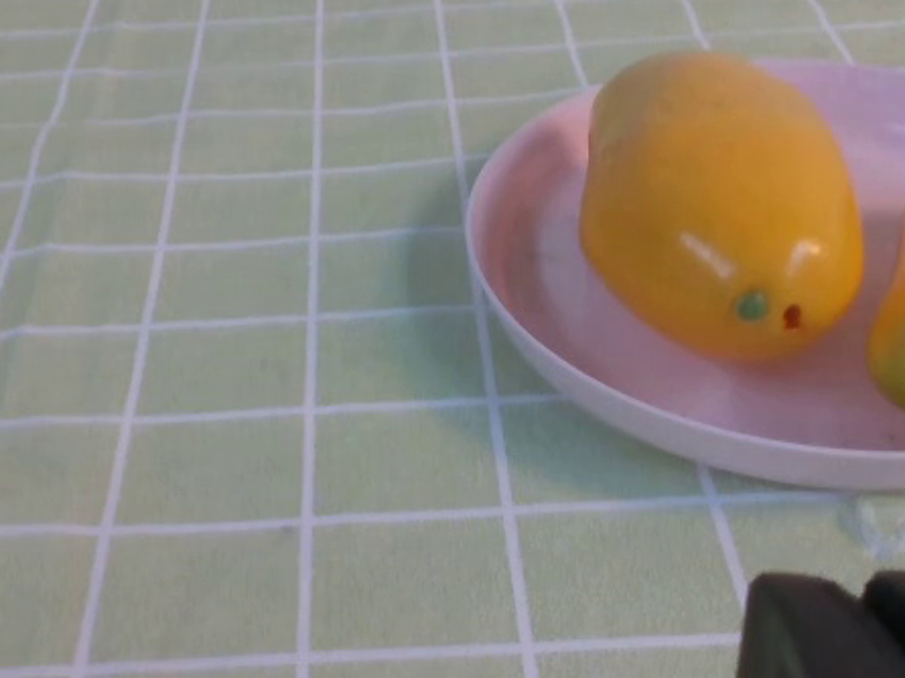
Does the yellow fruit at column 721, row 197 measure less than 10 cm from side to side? yes
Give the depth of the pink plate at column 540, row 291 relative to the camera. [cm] 35.5
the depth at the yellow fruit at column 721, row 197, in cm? 29.0
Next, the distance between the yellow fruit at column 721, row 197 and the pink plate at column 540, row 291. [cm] 7.5
